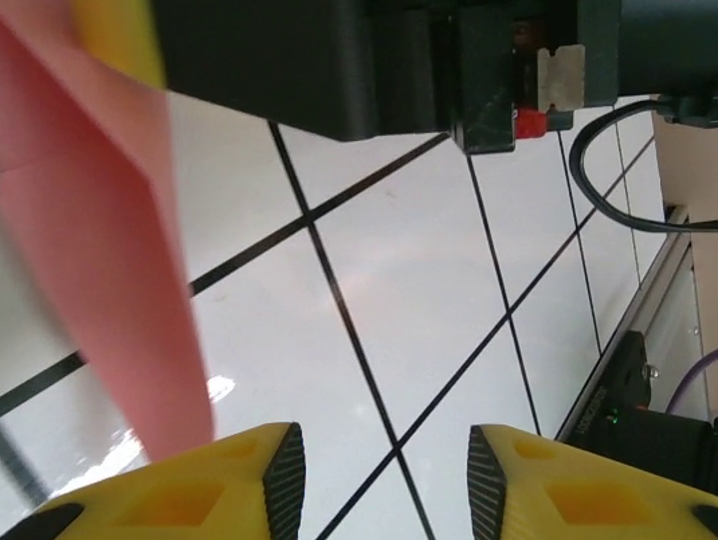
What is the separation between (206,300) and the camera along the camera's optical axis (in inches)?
5.94

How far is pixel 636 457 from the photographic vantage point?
31.6cm

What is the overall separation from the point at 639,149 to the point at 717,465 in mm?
248

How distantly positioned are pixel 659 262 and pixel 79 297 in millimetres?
483

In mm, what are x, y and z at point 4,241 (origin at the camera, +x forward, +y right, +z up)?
(116, -76, 6)

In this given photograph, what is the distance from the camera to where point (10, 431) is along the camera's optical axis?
0.389 feet

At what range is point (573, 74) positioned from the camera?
0.247 feet

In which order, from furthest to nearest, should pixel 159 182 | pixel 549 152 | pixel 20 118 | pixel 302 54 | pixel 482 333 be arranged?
pixel 549 152
pixel 482 333
pixel 159 182
pixel 20 118
pixel 302 54

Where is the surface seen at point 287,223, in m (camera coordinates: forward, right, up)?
(0.170, -0.023, 0.015)

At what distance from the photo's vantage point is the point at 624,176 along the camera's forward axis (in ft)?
1.303

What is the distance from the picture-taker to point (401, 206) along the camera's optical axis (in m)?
0.210

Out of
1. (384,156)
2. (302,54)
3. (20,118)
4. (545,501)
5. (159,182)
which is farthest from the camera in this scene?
(384,156)

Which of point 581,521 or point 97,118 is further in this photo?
point 97,118

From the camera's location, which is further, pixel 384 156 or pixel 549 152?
pixel 549 152

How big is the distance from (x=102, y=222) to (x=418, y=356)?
5.28 inches

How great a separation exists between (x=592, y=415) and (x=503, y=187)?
0.179 meters

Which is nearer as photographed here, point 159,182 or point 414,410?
point 159,182

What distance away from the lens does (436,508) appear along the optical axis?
0.234 meters

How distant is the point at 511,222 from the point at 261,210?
156 mm

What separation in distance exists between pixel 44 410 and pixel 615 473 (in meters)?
0.118

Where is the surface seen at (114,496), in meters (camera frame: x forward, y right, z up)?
(0.068, -0.030, -0.028)

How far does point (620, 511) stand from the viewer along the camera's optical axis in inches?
2.65

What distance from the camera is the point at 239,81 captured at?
0.289ft
